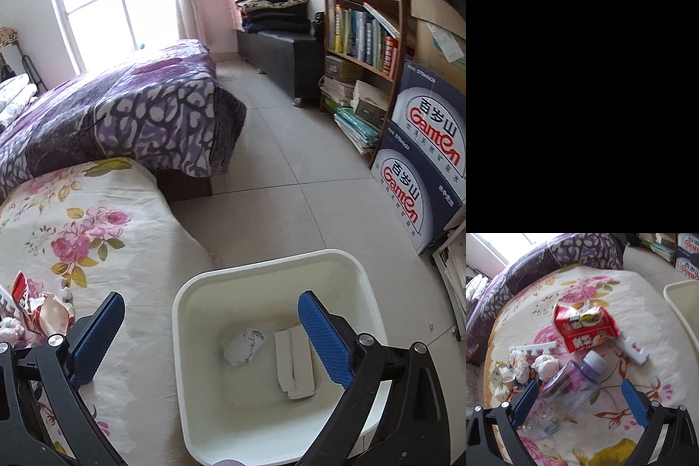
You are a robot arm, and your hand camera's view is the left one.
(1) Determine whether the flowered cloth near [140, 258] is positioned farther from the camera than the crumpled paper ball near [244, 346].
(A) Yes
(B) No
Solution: B
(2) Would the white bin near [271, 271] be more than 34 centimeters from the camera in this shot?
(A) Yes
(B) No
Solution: B
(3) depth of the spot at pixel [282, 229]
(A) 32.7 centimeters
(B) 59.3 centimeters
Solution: B
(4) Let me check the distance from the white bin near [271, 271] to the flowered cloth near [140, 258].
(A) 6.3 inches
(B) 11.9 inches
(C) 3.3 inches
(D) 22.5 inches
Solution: A
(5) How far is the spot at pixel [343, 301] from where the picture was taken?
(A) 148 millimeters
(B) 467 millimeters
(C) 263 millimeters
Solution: C
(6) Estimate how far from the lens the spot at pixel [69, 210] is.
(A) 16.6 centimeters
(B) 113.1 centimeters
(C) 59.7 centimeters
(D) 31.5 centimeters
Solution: D
